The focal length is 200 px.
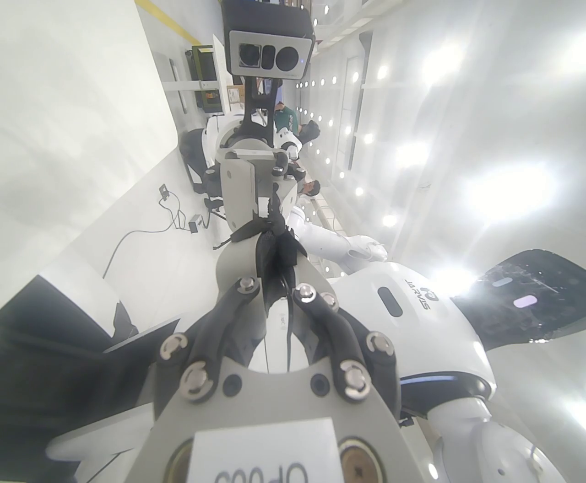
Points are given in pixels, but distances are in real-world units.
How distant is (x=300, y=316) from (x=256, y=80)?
0.700ft

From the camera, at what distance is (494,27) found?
276.7 centimetres

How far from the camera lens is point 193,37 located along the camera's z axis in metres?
2.777

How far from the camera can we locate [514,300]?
43.3 centimetres

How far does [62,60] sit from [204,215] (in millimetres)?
2614

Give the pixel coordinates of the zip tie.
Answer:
[290, 335]

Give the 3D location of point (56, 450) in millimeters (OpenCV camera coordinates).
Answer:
(-499, 468, 452)

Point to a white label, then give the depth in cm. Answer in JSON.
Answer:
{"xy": [268, 449], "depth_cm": 4.7}

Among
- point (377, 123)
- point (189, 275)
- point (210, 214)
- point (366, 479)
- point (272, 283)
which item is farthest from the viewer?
point (377, 123)

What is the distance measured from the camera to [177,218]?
2038 mm

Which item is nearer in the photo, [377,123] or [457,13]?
[457,13]

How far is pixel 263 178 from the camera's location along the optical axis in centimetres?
18.8

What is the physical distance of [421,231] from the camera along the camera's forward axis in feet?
14.302

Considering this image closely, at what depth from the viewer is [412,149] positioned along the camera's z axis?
4.146m

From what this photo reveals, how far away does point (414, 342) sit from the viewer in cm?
36.0

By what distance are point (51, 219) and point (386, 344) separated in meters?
0.348

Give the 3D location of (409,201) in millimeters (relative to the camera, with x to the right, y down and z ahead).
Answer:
(2778, -843, 4423)

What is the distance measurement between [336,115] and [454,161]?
3621 millimetres

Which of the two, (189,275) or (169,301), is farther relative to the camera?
(189,275)
